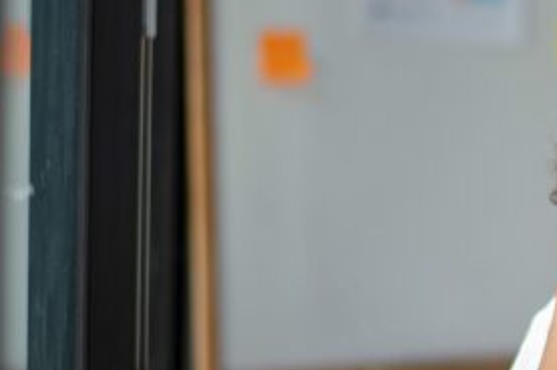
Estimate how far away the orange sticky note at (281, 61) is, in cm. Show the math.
Edge pixels: (284, 28), (284, 87)
Actual size ≈ 7.8 cm
Size in the image = 87 - 28 = 59 px
Focal length ≈ 3560 px
Distance from the camera = focal length · actual size / size in the image = 3560 · 7.8 / 59 = 470.6 cm
